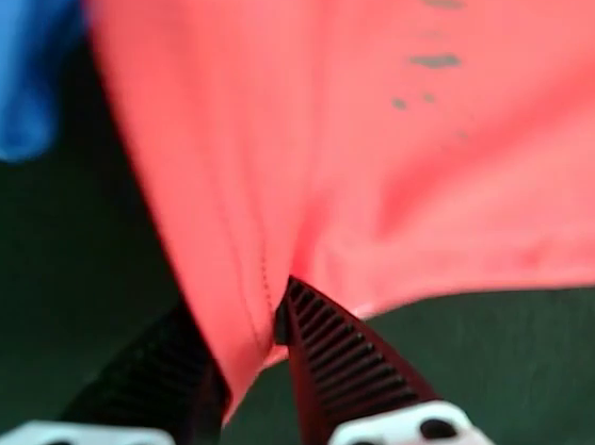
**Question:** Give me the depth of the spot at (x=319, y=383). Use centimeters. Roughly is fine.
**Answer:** about 9 cm

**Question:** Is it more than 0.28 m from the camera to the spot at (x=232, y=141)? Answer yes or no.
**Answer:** no

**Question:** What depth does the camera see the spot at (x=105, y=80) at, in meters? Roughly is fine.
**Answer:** about 0.11 m

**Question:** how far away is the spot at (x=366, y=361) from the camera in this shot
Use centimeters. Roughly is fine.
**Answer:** about 9 cm

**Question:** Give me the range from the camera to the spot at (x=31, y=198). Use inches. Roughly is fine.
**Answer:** about 5 in

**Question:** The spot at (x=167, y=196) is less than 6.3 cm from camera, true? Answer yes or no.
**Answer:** no

